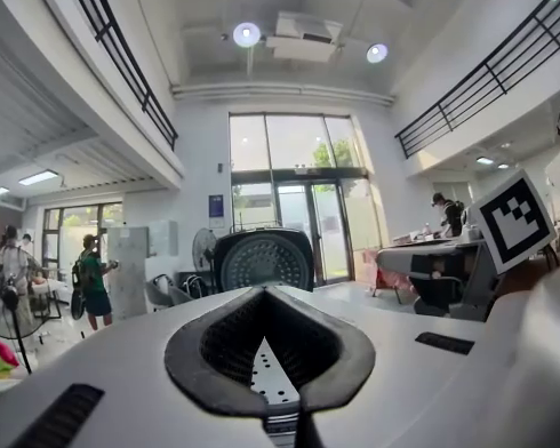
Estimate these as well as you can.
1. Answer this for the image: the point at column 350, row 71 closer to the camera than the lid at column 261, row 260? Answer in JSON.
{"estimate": false}
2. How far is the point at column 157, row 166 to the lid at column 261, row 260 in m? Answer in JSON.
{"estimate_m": 2.60}
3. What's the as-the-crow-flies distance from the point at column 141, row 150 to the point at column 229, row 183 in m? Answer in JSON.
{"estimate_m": 1.83}
